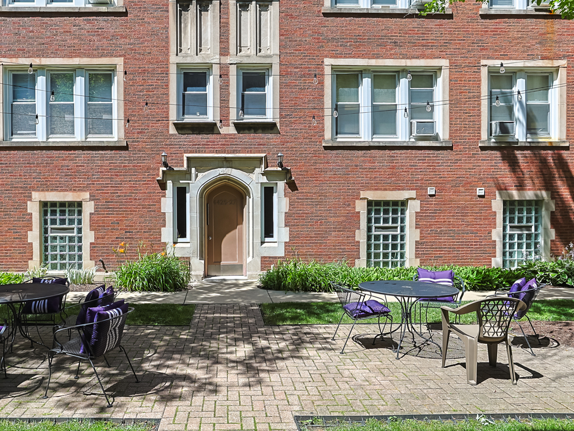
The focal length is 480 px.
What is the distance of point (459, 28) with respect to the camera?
1364 cm

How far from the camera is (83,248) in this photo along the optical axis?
12.6 m

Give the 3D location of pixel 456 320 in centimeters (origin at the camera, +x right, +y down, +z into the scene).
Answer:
(281, 177, 848)

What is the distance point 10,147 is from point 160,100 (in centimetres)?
415

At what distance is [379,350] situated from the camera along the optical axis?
715cm

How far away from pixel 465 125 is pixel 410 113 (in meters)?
1.52

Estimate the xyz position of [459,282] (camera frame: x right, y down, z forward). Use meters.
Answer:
(3.30, 1.29, 9.74)

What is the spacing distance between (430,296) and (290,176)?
6.81m

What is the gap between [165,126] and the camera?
42.0 feet

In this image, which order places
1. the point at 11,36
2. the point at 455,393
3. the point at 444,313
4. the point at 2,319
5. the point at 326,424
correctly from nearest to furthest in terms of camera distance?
the point at 326,424
the point at 455,393
the point at 444,313
the point at 2,319
the point at 11,36

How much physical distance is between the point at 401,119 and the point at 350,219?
3.07m

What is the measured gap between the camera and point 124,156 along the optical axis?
12674 millimetres

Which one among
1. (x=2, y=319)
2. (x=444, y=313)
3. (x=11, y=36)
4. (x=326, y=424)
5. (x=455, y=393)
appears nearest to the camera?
(x=326, y=424)

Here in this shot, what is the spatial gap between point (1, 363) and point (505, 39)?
14.1 meters

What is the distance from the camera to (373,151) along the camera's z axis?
13.5m

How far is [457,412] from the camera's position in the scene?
489 centimetres

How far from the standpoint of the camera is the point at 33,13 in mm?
12274

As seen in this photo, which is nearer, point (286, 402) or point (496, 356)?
point (286, 402)

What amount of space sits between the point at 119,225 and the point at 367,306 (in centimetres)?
792

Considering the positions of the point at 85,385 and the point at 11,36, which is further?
the point at 11,36

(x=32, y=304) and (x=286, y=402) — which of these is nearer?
(x=286, y=402)

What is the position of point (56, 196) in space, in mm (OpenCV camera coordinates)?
(-6214, -517, 12427)

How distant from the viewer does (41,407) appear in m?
4.64
